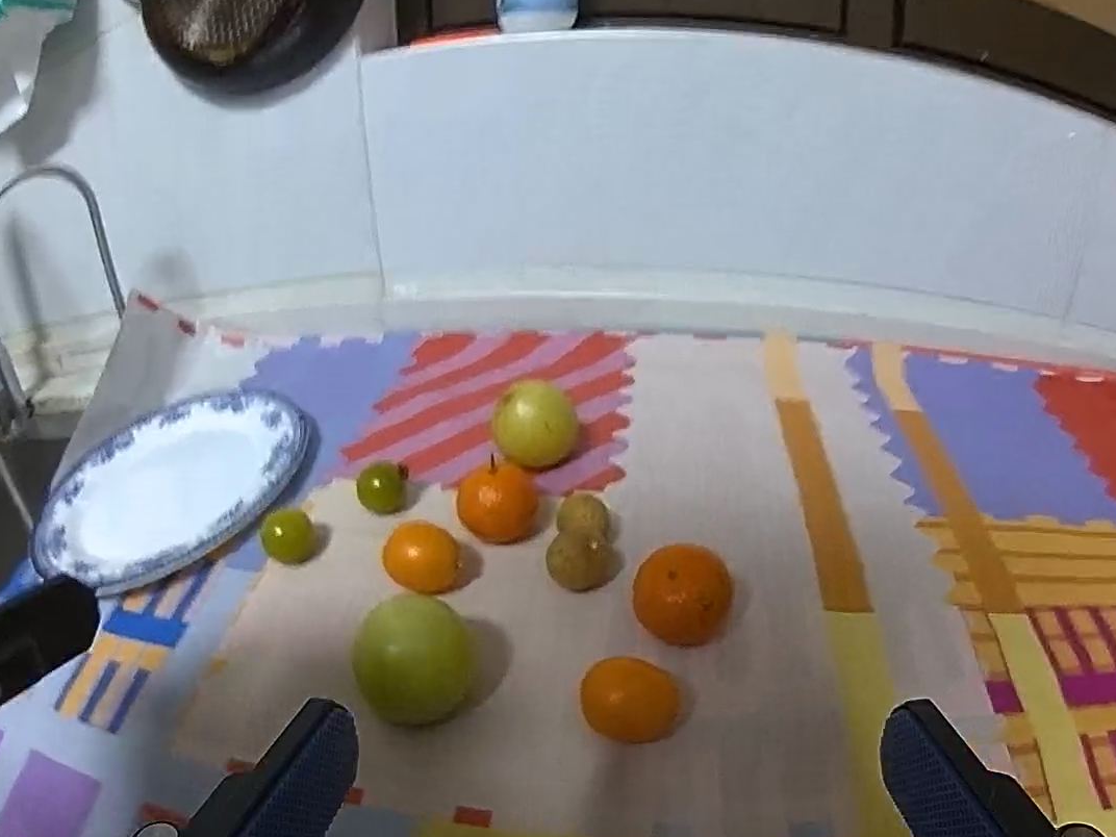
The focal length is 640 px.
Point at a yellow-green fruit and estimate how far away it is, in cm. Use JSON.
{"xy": [578, 559], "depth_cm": 28.0}
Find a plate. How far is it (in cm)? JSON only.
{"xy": [173, 484], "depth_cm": 35.8}
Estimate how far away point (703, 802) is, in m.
0.212
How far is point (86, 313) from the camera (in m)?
0.507
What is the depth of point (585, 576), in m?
0.284
